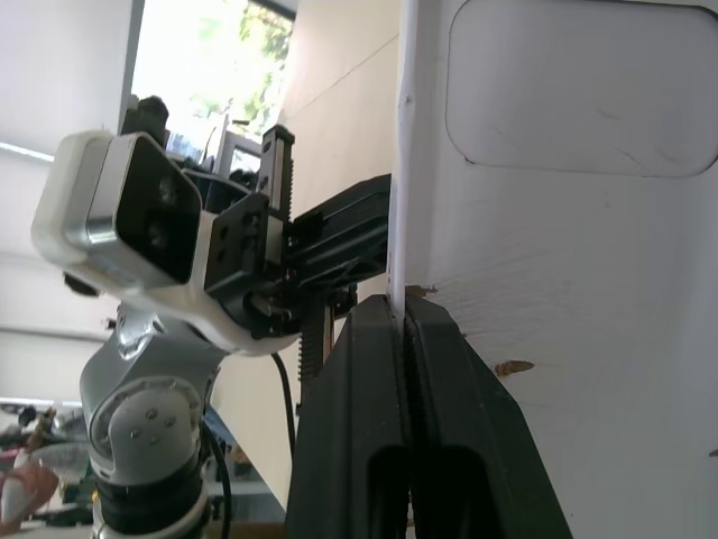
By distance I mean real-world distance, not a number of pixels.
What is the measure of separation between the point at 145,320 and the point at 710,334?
0.685ft

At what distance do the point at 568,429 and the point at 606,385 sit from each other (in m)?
0.014

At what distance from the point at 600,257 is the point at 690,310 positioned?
0.088 feet

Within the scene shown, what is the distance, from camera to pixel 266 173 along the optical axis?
17.8 centimetres

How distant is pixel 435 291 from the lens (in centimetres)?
10.3

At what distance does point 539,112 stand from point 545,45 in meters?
0.019

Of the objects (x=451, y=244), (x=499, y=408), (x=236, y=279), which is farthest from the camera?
(x=236, y=279)

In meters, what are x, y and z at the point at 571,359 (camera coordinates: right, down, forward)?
(0.053, 0.022, 0.107)

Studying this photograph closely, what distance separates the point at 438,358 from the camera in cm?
6.8

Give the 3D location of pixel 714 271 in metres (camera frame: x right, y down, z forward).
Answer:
(0.095, 0.001, 0.115)

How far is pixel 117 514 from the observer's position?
226 millimetres

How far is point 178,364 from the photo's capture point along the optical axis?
0.218 metres

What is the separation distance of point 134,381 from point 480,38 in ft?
0.668

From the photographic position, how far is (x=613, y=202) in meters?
0.114

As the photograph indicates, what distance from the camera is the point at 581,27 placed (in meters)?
0.119

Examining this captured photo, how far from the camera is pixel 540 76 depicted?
0.113 meters

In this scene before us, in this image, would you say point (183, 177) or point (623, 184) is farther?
point (183, 177)

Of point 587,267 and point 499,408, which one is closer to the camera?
point 499,408

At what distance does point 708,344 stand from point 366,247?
9.5 centimetres

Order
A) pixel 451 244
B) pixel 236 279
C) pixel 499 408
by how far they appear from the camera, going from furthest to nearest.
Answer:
pixel 236 279, pixel 451 244, pixel 499 408

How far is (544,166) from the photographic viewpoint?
11.3 centimetres

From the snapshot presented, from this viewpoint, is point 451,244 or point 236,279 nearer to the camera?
point 451,244

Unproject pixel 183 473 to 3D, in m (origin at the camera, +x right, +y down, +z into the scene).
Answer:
(-0.093, 0.112, 0.241)
